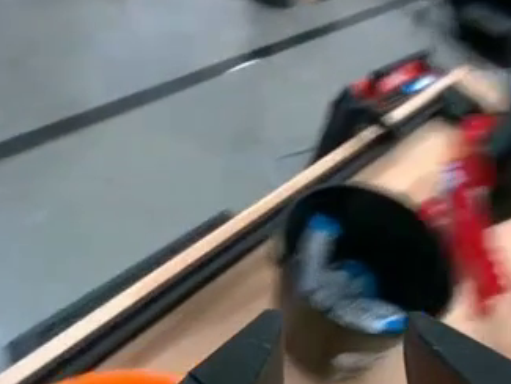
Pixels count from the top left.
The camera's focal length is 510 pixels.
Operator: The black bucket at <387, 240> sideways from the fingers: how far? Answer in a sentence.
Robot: Compared with the fingertips, the black bucket at <387, 240> sits off to the side by 0.068 metres to the right.
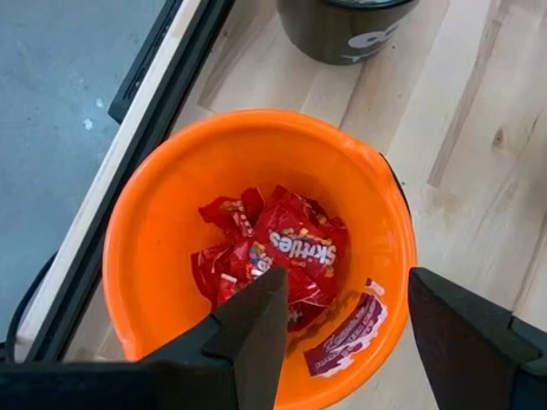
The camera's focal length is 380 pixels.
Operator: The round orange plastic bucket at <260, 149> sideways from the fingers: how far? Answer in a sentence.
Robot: Compared with the fingertips, the round orange plastic bucket at <260, 149> sits off to the side by 0.044 metres to the left.
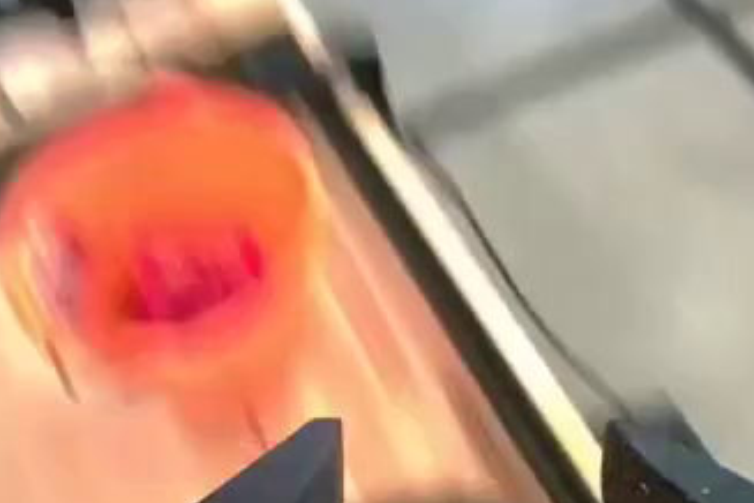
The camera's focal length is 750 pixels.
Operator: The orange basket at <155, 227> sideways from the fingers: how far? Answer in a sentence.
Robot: Compared with the fingertips, the orange basket at <155, 227> sits off to the side by 0.180 metres to the left.
